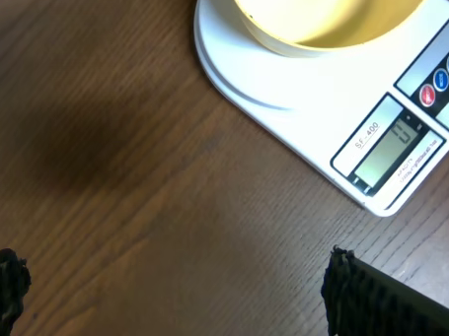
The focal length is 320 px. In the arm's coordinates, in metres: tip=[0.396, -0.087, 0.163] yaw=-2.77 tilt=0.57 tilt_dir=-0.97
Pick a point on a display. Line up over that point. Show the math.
Display: pixel (398, 139)
Where the gripper would land: (206, 221)
Offset right in the image ≈ 0.141 m
Offset up in the image ≈ 0.064 m
Image right, in the arm's axes = (cos(yaw), sin(yaw)) = (cos(-2.77), sin(-2.77)) = (-0.932, -0.363)
Image up, in the arm's axes = (-sin(yaw), cos(yaw)) = (0.363, -0.932)
Move = offset right * image right + offset up * image up = 0.141 * (-0.932, -0.363) + 0.064 * (0.363, -0.932) = (-0.108, -0.111) m
Goal = tip + move = (0.396, -0.087) + (-0.108, -0.111) = (0.288, -0.198) m
Distance to move = sqrt((-0.108)^2 + (-0.111)^2) = 0.155 m
Already lined up (within 0.02 m)? 0.155 >= 0.02, so no
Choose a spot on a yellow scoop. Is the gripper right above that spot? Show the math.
Yellow scoop: pixel (310, 19)
Where the gripper would land: (206, 221)
Offset right in the image ≈ 0.074 m
Offset up in the image ≈ 0.142 m
Image right, in the arm's axes = (cos(yaw), sin(yaw)) = (cos(-2.77), sin(-2.77)) = (-0.932, -0.363)
Image up, in the arm's axes = (-sin(yaw), cos(yaw)) = (0.363, -0.932)
Move = offset right * image right + offset up * image up = 0.074 * (-0.932, -0.363) + 0.142 * (0.363, -0.932) = (-0.017, -0.159) m
Goal = tip + move = (0.396, -0.087) + (-0.017, -0.159) = (0.379, -0.246) m
Distance to move = sqrt((-0.017)^2 + (-0.159)^2) = 0.160 m
Lined up (within 0.02 m)? 0.160 >= 0.02, so no
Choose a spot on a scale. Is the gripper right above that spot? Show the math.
Scale: pixel (371, 107)
Where the gripper would land: (206, 221)
Offset right in the image ≈ 0.122 m
Offset up in the image ≈ 0.087 m
Image right, in the arm's axes = (cos(yaw), sin(yaw)) = (cos(-2.77), sin(-2.77)) = (-0.932, -0.363)
Image up, in the arm's axes = (-sin(yaw), cos(yaw)) = (0.363, -0.932)
Move = offset right * image right + offset up * image up = 0.122 * (-0.932, -0.363) + 0.087 * (0.363, -0.932) = (-0.082, -0.125) m
Goal = tip + move = (0.396, -0.087) + (-0.082, -0.125) = (0.314, -0.212) m
Distance to move = sqrt((-0.082)^2 + (-0.125)^2) = 0.149 m
Lined up (within 0.02 m)? 0.149 >= 0.02, so no
